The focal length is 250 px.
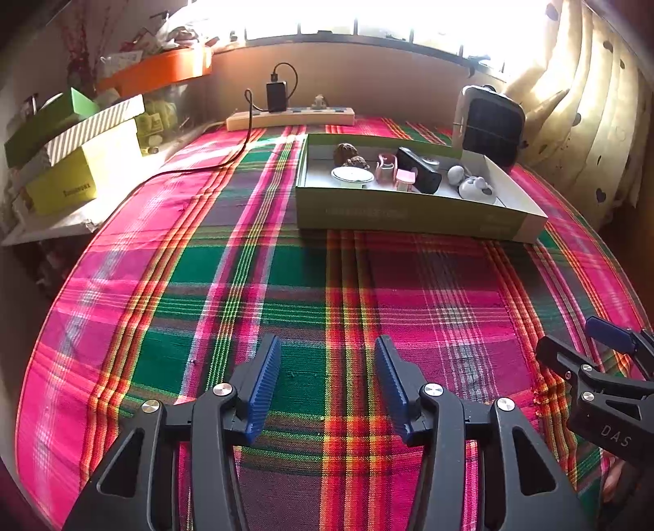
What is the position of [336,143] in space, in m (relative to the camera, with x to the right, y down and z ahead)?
(0.011, -0.158, 0.268)

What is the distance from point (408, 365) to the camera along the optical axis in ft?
0.293

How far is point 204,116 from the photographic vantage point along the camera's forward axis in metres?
0.509

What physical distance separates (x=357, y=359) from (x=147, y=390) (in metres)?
0.118

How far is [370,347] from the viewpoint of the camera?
129mm

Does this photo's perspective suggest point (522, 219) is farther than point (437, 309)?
Yes

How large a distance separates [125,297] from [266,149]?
0.269 m

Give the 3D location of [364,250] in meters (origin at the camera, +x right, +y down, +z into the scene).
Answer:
(0.027, -0.019, 0.178)

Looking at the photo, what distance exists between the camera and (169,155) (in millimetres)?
350

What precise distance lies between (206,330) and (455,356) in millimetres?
143

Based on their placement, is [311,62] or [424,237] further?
[311,62]

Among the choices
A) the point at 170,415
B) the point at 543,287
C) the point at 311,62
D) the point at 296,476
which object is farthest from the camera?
the point at 311,62

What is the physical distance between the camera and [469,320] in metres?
0.139

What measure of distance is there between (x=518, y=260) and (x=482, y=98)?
0.260m

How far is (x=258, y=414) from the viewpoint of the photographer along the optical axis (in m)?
0.073

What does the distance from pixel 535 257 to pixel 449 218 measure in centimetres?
11.1

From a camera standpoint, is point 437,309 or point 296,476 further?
point 437,309

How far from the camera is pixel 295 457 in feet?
0.296

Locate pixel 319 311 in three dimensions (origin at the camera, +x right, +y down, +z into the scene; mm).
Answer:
(-4, 19, 144)

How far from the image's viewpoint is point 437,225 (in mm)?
184

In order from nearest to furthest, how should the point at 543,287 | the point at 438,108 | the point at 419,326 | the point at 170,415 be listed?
the point at 170,415, the point at 419,326, the point at 543,287, the point at 438,108

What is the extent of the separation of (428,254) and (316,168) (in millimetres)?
162

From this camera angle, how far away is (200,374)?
0.373 ft
